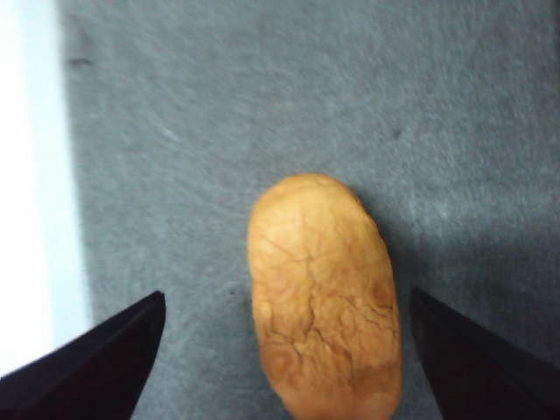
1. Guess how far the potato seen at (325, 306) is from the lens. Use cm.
I'd say 13.2 centimetres.
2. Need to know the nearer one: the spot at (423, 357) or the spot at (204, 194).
The spot at (423, 357) is closer.
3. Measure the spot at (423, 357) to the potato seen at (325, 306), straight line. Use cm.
The distance is about 3.4 centimetres.
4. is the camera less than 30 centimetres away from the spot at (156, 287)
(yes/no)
Yes
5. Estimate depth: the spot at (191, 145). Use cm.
It's about 16.9 centimetres away.
